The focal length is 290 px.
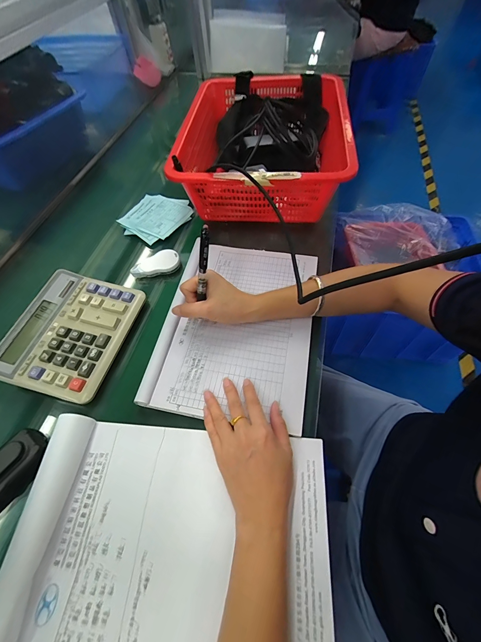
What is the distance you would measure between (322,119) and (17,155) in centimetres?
70.0

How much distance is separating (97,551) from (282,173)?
525mm

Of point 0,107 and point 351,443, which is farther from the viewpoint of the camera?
point 0,107

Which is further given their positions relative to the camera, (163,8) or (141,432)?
(163,8)

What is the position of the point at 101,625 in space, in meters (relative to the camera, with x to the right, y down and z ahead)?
(-0.130, 0.285, 0.272)

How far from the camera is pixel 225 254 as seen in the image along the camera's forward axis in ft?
1.678

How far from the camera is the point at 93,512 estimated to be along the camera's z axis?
1.058ft

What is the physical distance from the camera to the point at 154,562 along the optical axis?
297 millimetres

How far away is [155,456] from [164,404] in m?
0.062

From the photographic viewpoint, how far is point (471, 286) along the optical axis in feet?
0.986

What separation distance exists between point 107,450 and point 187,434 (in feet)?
0.322

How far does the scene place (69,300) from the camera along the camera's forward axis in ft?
1.471

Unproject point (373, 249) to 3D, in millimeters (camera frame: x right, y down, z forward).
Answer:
(498, -268, 1088)

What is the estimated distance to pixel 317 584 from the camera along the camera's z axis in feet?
0.912

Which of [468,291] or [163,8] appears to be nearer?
[468,291]

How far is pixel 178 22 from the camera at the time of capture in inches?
33.87

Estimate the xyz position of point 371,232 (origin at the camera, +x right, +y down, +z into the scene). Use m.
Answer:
(0.499, -0.336, 1.102)

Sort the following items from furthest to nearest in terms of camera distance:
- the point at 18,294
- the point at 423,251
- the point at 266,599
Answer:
the point at 423,251, the point at 18,294, the point at 266,599

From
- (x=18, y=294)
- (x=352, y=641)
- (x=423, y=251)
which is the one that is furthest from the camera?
(x=423, y=251)

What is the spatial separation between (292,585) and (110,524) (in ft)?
0.649

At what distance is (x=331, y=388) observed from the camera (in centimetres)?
61.7

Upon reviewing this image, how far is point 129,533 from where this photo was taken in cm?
31.0

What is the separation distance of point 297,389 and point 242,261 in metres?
0.238
